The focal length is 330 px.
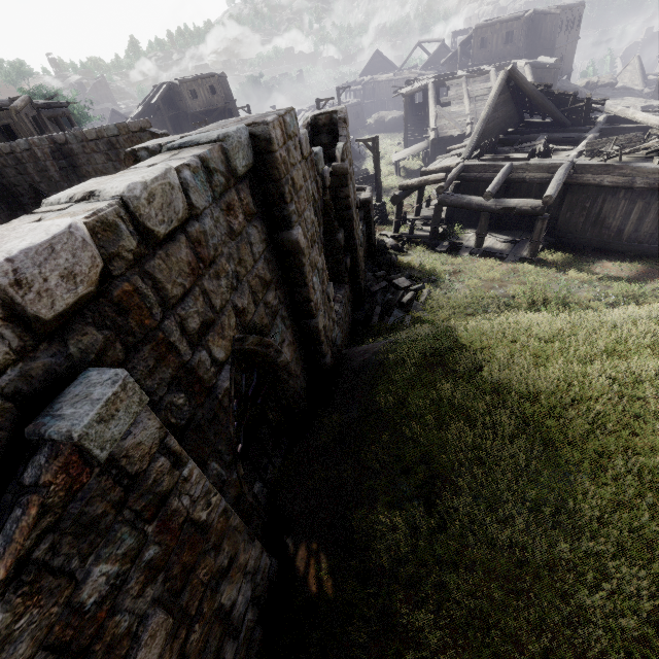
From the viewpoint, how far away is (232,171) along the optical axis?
12.3ft

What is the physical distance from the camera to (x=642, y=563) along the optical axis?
2.71 metres

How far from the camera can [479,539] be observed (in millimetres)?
3279

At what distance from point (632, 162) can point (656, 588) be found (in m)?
16.4

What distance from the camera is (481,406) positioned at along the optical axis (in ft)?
14.1

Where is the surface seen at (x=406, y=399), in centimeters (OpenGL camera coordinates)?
(116, -105, -500)

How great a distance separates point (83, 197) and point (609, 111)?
86.7ft

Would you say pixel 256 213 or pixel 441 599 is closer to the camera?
pixel 441 599

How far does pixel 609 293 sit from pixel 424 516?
1220cm

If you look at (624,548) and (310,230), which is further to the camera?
(310,230)

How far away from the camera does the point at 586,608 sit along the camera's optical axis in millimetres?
2645

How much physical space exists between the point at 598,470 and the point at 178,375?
4282mm

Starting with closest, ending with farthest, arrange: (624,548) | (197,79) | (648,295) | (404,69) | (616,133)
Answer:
(624,548)
(648,295)
(616,133)
(197,79)
(404,69)

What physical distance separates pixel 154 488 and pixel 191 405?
94cm

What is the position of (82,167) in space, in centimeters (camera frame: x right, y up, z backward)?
(-1197, 787, -1599)

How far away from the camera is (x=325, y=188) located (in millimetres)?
7828

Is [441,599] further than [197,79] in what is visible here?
No

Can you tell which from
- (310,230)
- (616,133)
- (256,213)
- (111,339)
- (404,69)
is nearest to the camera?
(111,339)

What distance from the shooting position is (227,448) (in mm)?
3604

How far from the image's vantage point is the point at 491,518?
3.37 m

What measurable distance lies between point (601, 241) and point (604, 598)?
636 inches

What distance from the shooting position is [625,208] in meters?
13.2

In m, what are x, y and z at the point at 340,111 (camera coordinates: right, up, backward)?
(0.30, 6.06, -9.16)
